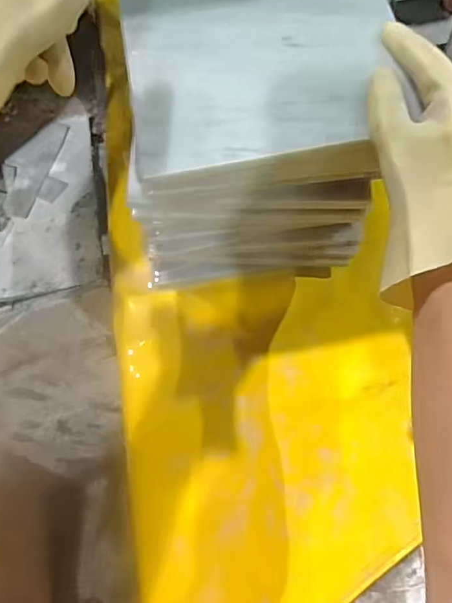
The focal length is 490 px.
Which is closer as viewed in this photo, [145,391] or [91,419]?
[145,391]

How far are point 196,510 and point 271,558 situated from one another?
0.247ft

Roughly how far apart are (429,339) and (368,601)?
0.247 m

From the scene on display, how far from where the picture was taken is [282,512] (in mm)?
430

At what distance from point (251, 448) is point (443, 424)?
0.211m

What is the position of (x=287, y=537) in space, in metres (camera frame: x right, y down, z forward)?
(0.053, 0.204, 0.422)

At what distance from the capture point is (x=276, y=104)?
13.87 inches

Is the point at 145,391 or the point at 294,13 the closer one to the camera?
the point at 294,13

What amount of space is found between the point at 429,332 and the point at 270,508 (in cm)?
22.9

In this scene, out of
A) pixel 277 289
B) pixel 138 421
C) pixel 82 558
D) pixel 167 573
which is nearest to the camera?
pixel 167 573

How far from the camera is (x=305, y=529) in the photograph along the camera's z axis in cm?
42.4

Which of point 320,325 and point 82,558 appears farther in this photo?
point 82,558

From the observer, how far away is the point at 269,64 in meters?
0.369

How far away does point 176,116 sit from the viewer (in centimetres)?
34.9

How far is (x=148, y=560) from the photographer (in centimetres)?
40.8

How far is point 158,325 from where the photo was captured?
19.12 inches

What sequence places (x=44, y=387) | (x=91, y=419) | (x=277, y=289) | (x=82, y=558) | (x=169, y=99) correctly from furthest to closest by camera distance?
(x=82, y=558)
(x=91, y=419)
(x=44, y=387)
(x=277, y=289)
(x=169, y=99)

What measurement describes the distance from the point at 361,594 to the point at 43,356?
1.548 feet

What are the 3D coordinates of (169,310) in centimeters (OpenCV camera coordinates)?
(-5.7, 0.9, 49.1)

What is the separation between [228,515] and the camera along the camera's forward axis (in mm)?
429

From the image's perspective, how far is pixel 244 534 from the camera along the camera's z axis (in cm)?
42.4

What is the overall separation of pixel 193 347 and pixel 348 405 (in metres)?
0.155

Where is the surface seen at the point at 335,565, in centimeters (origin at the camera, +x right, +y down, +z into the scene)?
(9.2, 22.2, 41.2)
